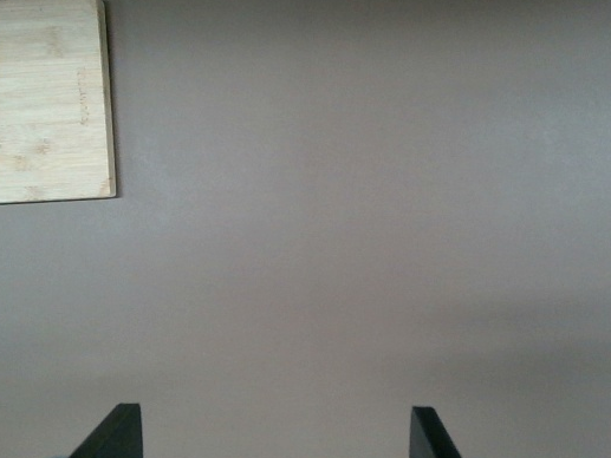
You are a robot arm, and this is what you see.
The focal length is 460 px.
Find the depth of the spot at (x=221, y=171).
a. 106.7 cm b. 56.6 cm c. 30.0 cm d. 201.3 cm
b. 56.6 cm
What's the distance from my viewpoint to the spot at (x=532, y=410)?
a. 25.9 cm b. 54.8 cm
b. 54.8 cm
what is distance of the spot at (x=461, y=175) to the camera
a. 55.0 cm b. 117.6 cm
a. 55.0 cm
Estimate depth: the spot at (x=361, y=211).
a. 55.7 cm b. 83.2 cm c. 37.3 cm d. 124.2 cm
a. 55.7 cm
